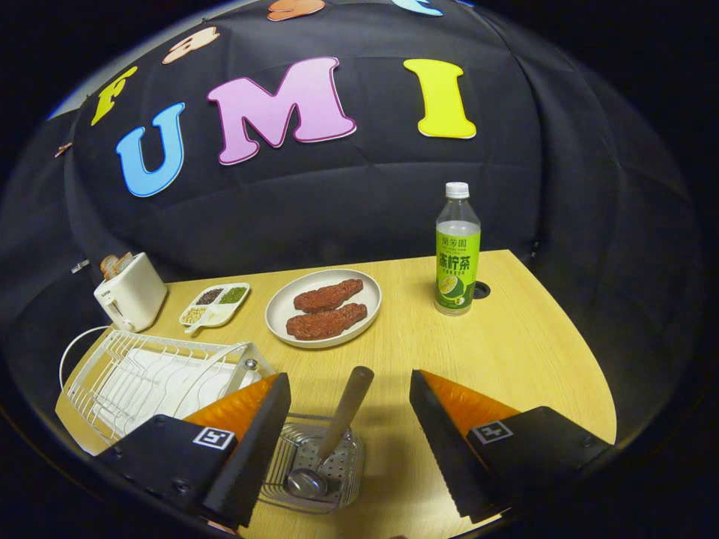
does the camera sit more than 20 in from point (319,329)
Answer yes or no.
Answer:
no
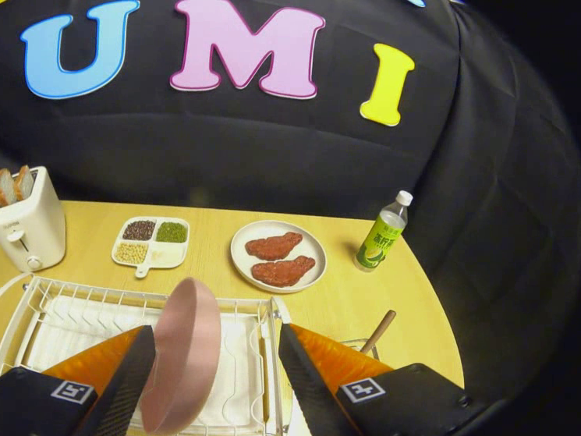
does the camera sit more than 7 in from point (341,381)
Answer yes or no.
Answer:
no
